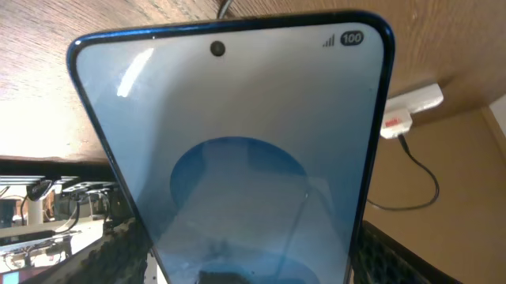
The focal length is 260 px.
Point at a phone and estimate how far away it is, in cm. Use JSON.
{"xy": [234, 105], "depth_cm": 6.8}
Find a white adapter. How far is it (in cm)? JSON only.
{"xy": [422, 99], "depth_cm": 41.4}
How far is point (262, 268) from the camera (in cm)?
9.4
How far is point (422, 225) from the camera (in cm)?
69.9
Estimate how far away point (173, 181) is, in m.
0.079
